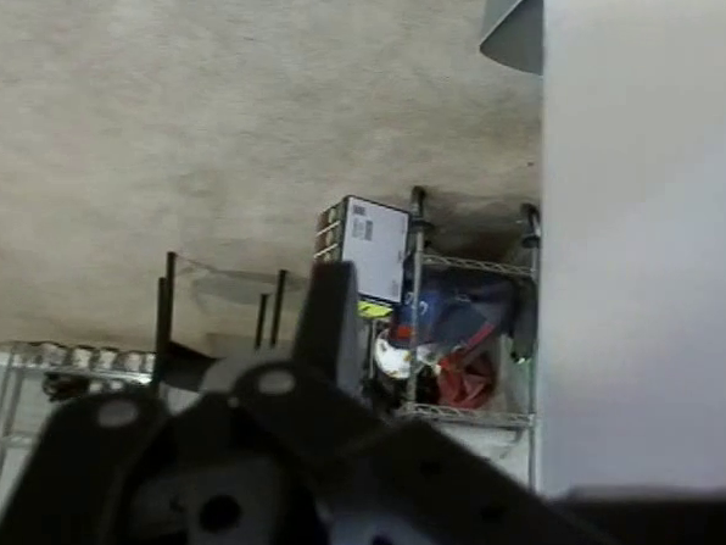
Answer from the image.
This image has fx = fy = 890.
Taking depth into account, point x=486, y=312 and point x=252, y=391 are 2.71 m apart.
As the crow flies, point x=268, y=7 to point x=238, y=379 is 1.91 m.
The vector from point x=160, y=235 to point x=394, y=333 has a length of 1.03 m.
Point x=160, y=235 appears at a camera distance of 3.39 m.
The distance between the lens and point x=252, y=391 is 0.12 m.
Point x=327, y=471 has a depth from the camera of 0.10 m.
